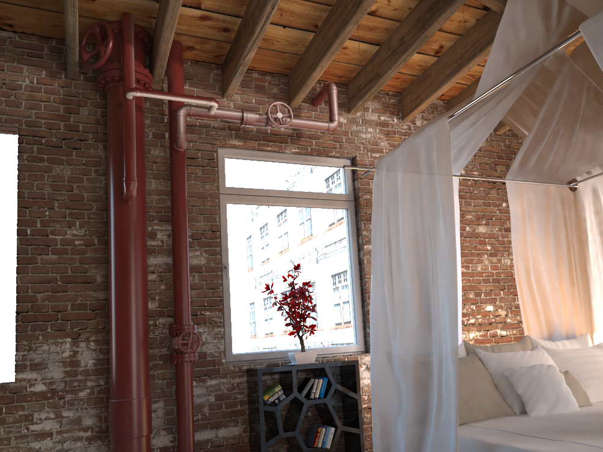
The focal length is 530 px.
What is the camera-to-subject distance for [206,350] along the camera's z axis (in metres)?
4.04

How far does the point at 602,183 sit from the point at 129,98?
3.46 metres

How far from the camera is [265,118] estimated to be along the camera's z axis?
4.24 metres

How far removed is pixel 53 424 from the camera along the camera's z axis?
11.7ft

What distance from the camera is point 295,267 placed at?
4307 millimetres

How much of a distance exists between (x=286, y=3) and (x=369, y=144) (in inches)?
61.2

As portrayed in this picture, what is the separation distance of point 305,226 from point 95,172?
1731mm

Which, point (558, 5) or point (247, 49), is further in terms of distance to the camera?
point (247, 49)

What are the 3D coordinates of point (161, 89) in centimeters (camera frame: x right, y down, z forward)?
(-112, -108, 440)

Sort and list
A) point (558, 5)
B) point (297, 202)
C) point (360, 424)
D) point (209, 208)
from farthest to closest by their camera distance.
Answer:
point (297, 202) > point (209, 208) > point (360, 424) > point (558, 5)

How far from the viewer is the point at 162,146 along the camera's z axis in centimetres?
429

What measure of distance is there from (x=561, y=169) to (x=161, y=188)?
3.03m

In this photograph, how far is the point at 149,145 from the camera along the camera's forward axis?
4254mm

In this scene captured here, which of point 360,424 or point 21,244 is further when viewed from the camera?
point 360,424

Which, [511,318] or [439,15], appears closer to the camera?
[439,15]

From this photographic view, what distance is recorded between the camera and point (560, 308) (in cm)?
378

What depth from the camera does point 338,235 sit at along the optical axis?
15.7 ft

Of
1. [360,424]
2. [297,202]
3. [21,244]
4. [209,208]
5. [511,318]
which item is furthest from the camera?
[511,318]

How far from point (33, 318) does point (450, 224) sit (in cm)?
285

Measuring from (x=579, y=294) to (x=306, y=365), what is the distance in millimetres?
2173

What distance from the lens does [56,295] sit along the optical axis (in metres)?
3.76

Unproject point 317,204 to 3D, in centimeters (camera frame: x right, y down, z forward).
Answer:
(14, -19, 476)

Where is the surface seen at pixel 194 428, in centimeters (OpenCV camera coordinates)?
(-79, 151, 387)
